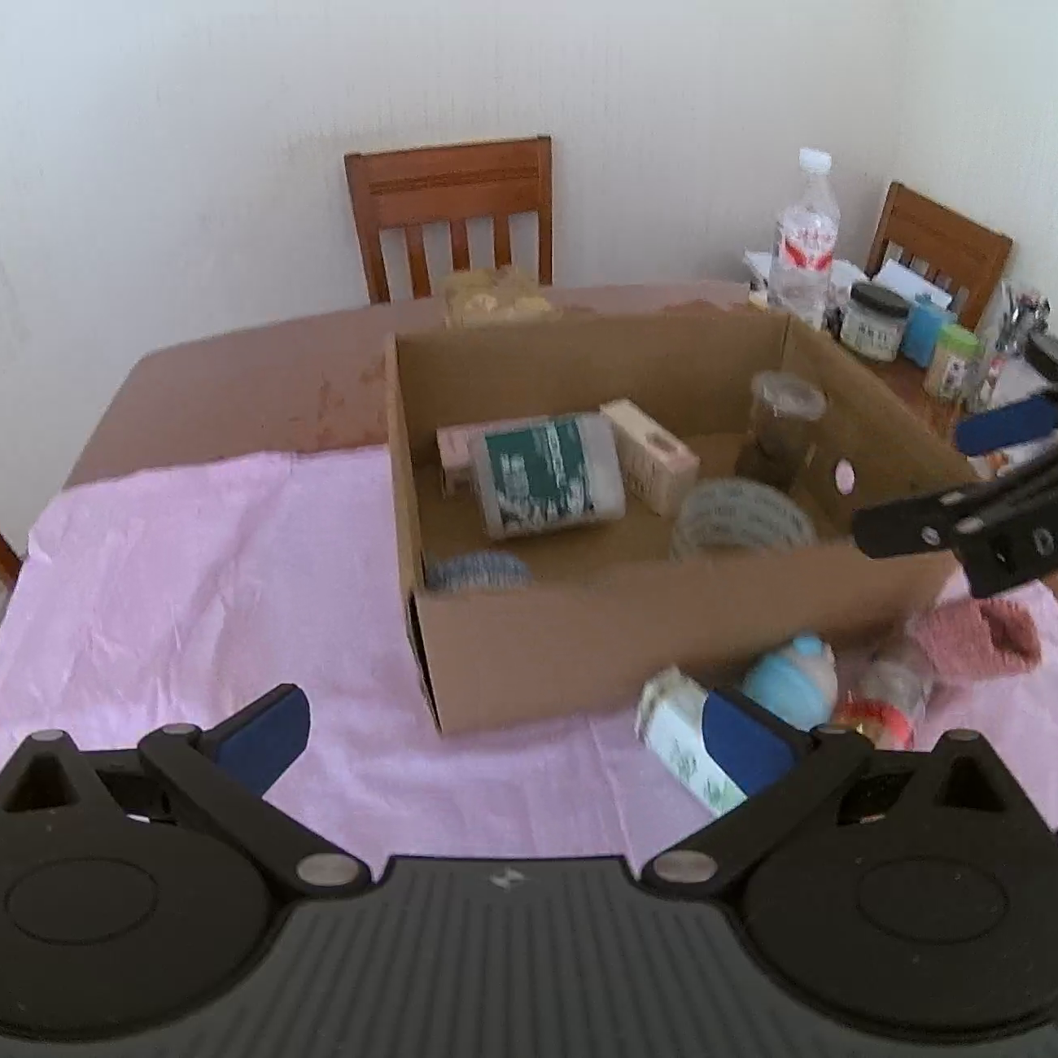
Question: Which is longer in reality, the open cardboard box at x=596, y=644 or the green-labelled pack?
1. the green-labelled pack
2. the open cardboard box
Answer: 2.

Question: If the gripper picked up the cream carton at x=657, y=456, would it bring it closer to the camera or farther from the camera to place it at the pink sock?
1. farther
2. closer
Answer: 2.

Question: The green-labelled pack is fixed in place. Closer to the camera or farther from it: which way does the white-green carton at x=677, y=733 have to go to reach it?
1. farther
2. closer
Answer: 1.

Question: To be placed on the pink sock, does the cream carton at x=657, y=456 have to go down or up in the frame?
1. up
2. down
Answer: 2.

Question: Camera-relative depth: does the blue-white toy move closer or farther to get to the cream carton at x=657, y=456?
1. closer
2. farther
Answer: 2.

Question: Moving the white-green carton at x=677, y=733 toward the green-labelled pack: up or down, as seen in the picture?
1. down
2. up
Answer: 2.

